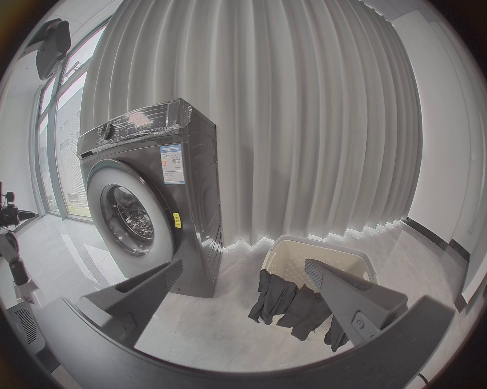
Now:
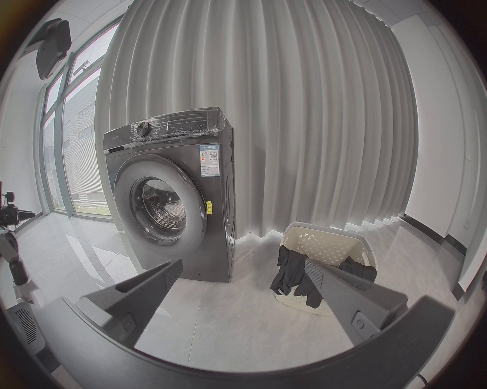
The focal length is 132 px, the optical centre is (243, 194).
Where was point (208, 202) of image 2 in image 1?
[175, 214]
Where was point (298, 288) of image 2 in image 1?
[283, 318]
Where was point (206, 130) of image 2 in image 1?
[166, 127]
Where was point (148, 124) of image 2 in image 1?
[111, 126]
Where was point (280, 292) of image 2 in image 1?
[260, 321]
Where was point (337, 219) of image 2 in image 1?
[336, 225]
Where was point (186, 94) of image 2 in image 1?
[168, 90]
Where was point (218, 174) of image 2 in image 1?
[182, 181]
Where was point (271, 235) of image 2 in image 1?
[263, 243]
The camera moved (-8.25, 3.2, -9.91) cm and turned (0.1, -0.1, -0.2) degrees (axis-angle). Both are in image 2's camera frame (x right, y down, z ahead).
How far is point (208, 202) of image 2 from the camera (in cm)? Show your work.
Match in image 1: (175, 214)
Lens distortion: too large to triangulate
Estimated depth ≈ 48.8 cm
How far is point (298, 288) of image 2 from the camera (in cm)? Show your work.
Match in image 1: (283, 318)
Lens distortion: too large to triangulate
Estimated depth ≈ 37.0 cm
